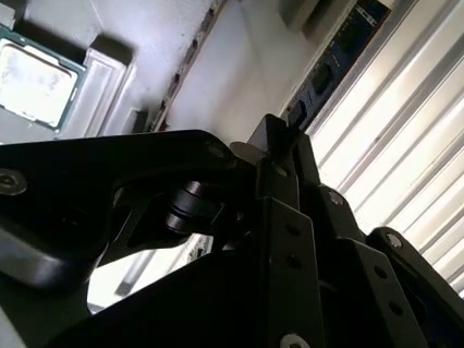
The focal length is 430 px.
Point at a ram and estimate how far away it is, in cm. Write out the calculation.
Pixel: (340, 51)
Edge pixels: (290, 124), (377, 1)
Size in the image = √((377 - 290)² + (124 - 1)²) = 151 px
Physical size ≈ 4.9 cm
Distance from the camera = focal length × physical size / size in the image = 430 × 4.9 / 151 = 14.0 cm
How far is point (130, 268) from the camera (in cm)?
27.8
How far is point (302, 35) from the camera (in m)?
0.194
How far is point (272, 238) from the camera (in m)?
0.084
